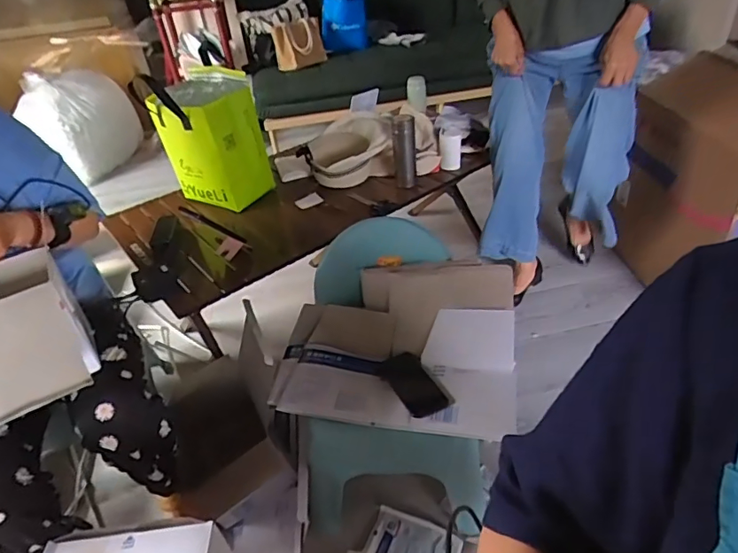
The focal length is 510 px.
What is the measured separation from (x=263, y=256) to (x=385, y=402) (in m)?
0.54

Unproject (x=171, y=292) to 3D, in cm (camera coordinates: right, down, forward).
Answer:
(-44.8, 3.5, 115.4)

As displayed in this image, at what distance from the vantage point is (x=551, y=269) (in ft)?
6.00

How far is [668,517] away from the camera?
230 mm

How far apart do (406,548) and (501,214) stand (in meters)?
0.99

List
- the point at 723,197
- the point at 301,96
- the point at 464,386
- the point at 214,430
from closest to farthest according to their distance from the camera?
1. the point at 464,386
2. the point at 214,430
3. the point at 723,197
4. the point at 301,96

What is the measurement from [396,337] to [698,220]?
105.6cm

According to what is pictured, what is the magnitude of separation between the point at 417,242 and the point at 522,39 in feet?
2.17

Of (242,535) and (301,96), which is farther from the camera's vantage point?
(301,96)

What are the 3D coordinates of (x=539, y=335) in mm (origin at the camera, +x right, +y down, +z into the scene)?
(536, 185, 1578)

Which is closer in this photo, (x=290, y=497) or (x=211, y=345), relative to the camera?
(x=290, y=497)

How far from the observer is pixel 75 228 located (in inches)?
43.57

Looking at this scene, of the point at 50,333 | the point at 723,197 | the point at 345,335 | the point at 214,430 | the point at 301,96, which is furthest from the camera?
the point at 301,96

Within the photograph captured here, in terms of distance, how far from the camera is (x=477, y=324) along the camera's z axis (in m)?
1.05

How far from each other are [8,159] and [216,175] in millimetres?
483

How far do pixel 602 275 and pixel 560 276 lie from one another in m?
0.14

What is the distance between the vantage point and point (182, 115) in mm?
1274

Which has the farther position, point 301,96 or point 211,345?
point 301,96

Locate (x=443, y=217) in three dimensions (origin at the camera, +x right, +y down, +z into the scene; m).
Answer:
(0.337, -0.266, 2.285)

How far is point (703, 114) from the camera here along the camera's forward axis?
4.521 ft

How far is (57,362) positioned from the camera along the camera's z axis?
2.427 ft

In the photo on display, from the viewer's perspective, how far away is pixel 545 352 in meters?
1.51

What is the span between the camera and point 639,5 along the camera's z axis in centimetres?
117.7
